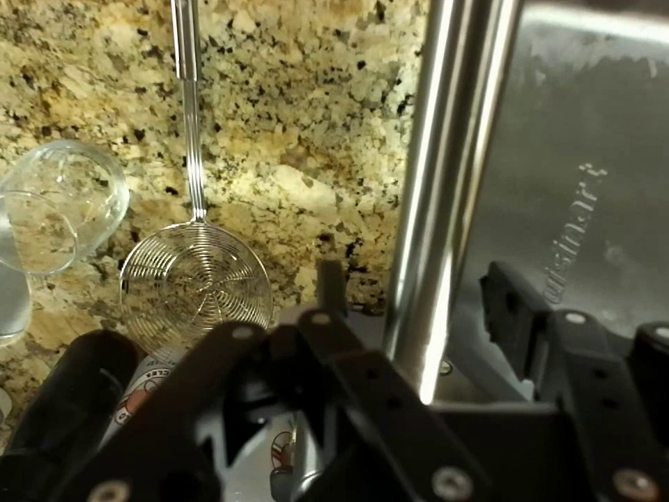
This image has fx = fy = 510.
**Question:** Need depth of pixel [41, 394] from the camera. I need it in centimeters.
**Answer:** 45.9 cm

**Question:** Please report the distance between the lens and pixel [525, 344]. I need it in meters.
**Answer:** 0.138 m

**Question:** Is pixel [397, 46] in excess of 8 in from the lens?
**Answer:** yep

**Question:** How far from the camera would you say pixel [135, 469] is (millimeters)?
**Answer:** 79 mm

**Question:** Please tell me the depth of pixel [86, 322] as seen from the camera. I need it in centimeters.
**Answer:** 52.9 cm

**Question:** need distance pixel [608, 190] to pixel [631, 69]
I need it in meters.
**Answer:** 0.047 m

